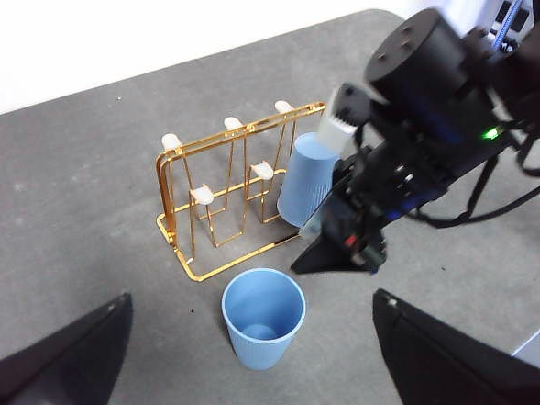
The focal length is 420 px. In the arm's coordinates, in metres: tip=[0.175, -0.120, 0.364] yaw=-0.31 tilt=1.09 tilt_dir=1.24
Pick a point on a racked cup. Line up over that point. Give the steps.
Racked cup: at (306, 188)
Spot straight below the gripper: below the picture
Error right in the picture ~ 0.078 m
Error up in the picture ~ 0.319 m
Picture right, in the arm's axes = (cos(yaw), sin(yaw)) = (cos(-0.31), sin(-0.31)) = (0.952, -0.305)
Picture up, in the arm's axes = (-sin(yaw), cos(yaw)) = (0.305, 0.952)
Move = error right * picture right + error up * picture up = 0.078 * (0.952, -0.305) + 0.319 * (0.305, 0.952) = (0.172, 0.280) m
Target = tip + move = (0.175, -0.120) + (0.172, 0.280) = (0.347, 0.160) m
Distance to move = sqrt(0.172**2 + 0.280**2) = 0.329 m
Already lined up (within 0.02 m)? 0.329 >= 0.02, so no
